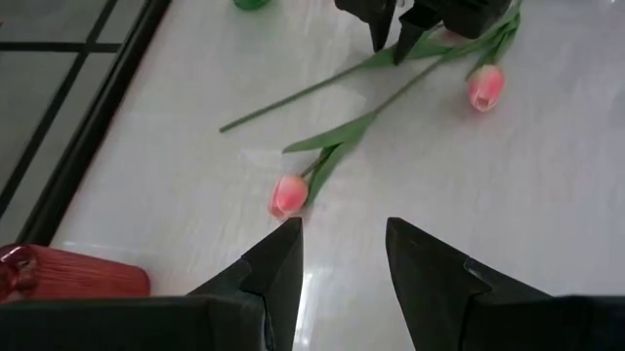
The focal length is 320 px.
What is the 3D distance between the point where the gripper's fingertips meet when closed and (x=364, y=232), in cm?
18.6

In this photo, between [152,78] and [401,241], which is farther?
[152,78]

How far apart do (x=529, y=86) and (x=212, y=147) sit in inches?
13.44

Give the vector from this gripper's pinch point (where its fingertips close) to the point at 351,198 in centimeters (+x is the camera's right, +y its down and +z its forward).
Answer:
(2.4, 0.0, 19.5)

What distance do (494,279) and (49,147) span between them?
2.011 meters

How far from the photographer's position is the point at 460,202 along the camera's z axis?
286mm

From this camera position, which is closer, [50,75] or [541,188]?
[541,188]

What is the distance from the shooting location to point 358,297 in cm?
26.8

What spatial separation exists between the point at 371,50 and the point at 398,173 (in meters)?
0.160

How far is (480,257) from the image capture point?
0.871ft

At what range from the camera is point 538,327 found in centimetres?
4.3

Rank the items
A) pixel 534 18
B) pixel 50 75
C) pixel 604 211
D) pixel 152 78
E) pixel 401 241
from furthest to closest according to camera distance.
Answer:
pixel 50 75 → pixel 152 78 → pixel 534 18 → pixel 604 211 → pixel 401 241

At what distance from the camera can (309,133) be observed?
1.117 feet

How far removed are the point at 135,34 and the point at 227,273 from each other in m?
0.480

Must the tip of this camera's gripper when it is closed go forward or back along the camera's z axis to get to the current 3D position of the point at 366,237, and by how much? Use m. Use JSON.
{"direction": "forward", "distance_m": 0.178}

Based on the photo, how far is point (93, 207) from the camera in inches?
13.65

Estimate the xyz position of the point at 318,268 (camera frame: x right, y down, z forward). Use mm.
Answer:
(3, 80, 283)

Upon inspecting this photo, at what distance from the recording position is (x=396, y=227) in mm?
96

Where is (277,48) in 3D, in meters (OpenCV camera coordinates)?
(-0.047, -0.164, 0.396)

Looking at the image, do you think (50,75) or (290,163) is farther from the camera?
(50,75)

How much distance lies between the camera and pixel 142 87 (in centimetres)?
40.6

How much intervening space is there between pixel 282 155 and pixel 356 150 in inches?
3.06

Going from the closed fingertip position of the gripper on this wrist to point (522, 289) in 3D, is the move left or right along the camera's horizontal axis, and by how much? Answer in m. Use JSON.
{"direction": "right", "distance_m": 0.030}

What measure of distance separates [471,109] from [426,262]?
0.964 ft

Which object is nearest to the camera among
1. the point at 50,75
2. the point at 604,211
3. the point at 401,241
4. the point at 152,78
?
the point at 401,241

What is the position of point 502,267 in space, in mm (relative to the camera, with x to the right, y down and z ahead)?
(155, 74, 260)

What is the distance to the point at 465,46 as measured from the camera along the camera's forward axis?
34.3 cm
